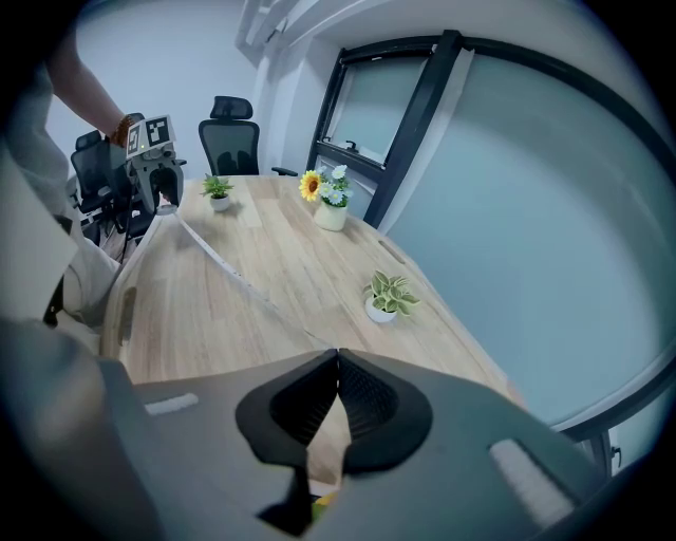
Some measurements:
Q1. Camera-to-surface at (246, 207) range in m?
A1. 0.455 metres

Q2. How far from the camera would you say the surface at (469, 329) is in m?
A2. 0.624 metres

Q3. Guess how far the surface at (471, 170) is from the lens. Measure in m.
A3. 0.490 metres

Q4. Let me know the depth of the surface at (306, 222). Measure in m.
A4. 0.484 metres

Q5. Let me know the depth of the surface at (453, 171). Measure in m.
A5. 0.554 metres

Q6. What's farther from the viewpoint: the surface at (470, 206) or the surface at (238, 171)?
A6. the surface at (238, 171)

